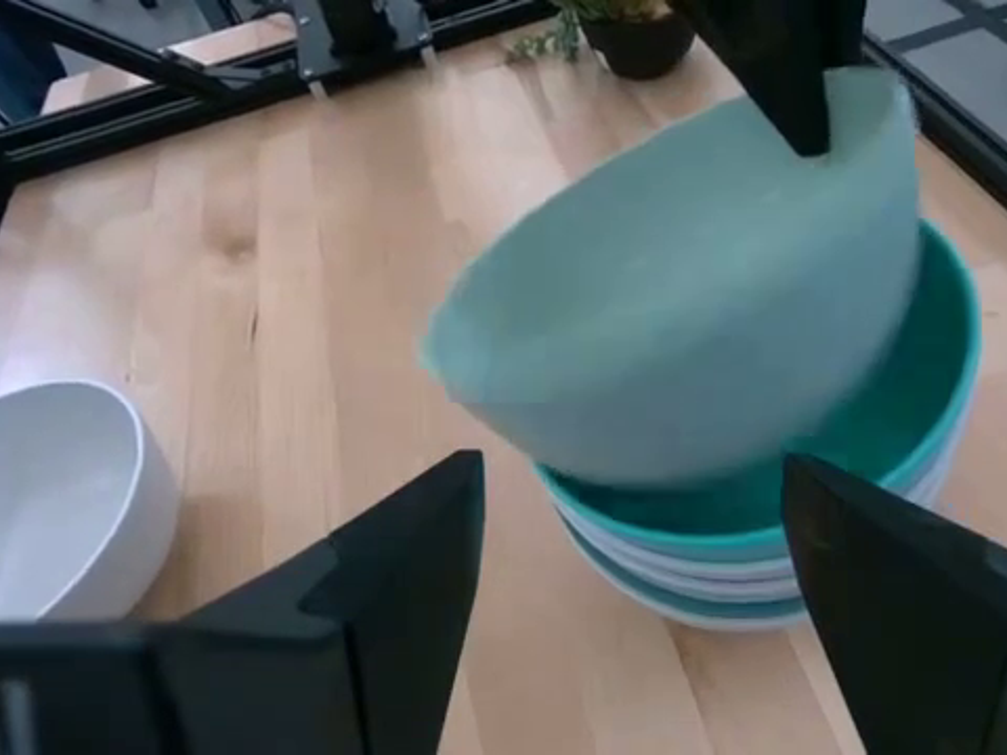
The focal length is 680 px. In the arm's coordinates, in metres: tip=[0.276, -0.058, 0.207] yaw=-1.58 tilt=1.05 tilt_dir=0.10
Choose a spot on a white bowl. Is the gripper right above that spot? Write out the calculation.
White bowl: at (40, 479)
Spot straight below the gripper: (693, 748)
Gap right in the picture ~ -0.337 m
Gap up in the picture ~ 0.128 m
Picture right, in the arm's axes = (cos(yaw), sin(yaw)) = (cos(-1.58), sin(-1.58)) = (-0.009, -1.000)
Picture up, in the arm's axes = (-sin(yaw), cos(yaw)) = (1.000, -0.009)
Move = gap right * picture right + gap up * picture up = -0.337 * (-0.009, -1.000) + 0.128 * (1.000, -0.009) = (0.131, 0.336) m
New position = tip + move = (0.276, -0.058) + (0.131, 0.336) = (0.407, 0.278) m
Length of the move = sqrt(0.131**2 + 0.336**2) = 0.361 m
Lined up (within 0.02 m)? 0.361 >= 0.02, so no
